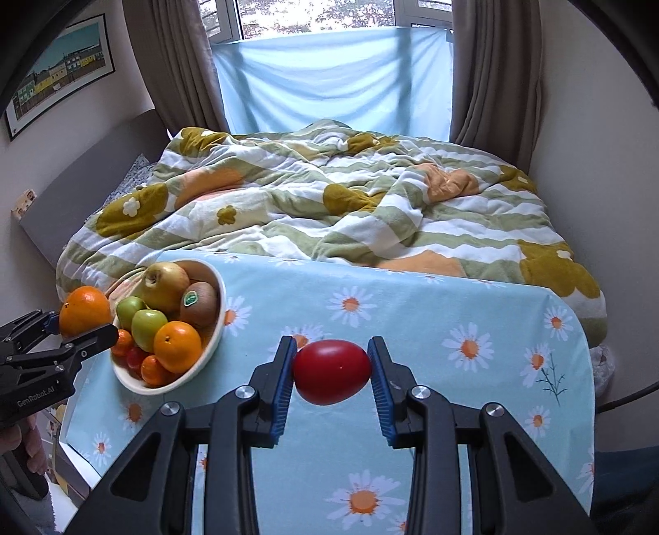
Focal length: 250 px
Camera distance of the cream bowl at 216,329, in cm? 24.7 cm
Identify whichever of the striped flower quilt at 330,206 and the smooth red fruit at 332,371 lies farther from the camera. The striped flower quilt
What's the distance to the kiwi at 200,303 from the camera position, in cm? 26.6 cm
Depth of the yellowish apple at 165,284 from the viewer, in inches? 10.6 in
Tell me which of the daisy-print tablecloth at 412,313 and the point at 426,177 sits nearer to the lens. The daisy-print tablecloth at 412,313
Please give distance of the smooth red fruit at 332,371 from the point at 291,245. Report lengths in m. 0.519 m
